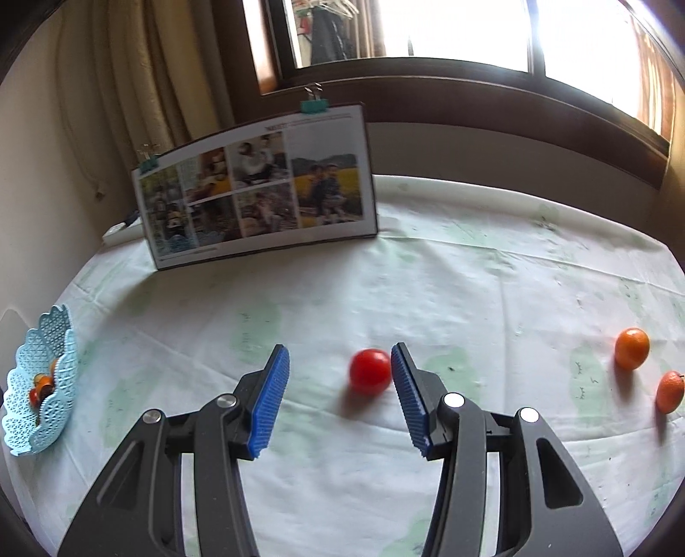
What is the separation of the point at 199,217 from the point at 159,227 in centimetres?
6.7

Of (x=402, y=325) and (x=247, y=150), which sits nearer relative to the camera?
(x=402, y=325)

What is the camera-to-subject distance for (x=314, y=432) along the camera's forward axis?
141mm

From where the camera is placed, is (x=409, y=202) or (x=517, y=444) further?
(x=409, y=202)

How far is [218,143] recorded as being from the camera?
0.231 m

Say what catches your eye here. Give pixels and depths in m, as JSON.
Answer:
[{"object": "red tomato", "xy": [369, 371], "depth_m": 0.147}, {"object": "tablecloth", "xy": [492, 300], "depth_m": 0.192}, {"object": "photo board", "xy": [257, 189], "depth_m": 0.255}]

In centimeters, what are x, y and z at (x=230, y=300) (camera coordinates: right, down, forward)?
(-10.4, 1.7, 23.6)

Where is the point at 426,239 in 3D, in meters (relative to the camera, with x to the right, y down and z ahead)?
(0.090, -0.045, 0.261)

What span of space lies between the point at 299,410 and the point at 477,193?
0.311 m

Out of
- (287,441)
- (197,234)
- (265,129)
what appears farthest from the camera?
(197,234)

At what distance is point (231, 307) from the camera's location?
8.98 inches

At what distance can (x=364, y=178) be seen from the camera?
25.3cm

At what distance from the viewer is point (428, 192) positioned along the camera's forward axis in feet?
1.011

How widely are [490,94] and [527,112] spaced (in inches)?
3.72

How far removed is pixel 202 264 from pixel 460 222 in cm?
31.0

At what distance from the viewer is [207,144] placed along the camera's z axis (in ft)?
0.758

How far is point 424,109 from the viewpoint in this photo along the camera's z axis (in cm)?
47.6

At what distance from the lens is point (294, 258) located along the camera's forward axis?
0.268 meters
